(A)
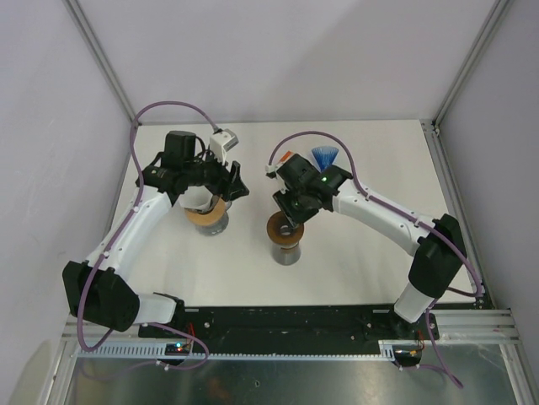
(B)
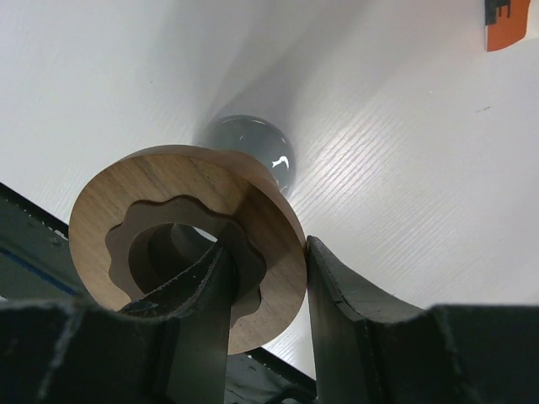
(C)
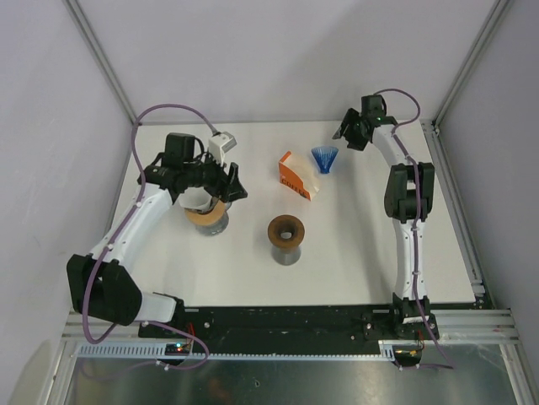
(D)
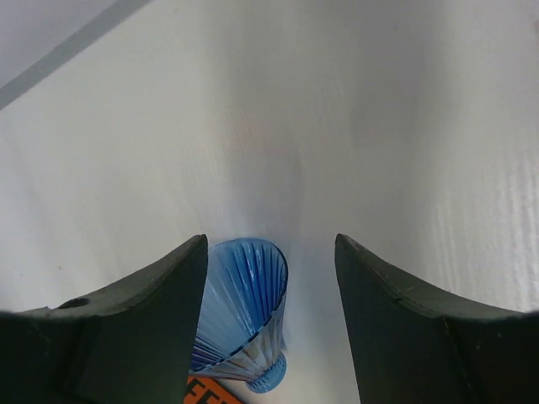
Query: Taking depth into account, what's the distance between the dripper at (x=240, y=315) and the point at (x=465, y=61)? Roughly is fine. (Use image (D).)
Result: 19 cm
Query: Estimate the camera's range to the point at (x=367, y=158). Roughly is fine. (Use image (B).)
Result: 27 cm
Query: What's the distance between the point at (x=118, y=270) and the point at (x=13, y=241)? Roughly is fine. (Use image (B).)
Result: 28 cm
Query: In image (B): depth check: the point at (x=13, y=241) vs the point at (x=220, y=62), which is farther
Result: the point at (x=13, y=241)
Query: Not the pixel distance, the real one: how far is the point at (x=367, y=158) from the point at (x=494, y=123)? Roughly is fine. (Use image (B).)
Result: 10 cm
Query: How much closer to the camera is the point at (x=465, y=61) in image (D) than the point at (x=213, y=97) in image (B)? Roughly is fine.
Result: 12 cm
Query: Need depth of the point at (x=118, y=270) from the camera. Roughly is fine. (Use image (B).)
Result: 14 cm
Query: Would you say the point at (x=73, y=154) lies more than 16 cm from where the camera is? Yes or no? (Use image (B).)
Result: yes
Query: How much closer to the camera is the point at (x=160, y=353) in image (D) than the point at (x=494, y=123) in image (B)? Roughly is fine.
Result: 17 cm
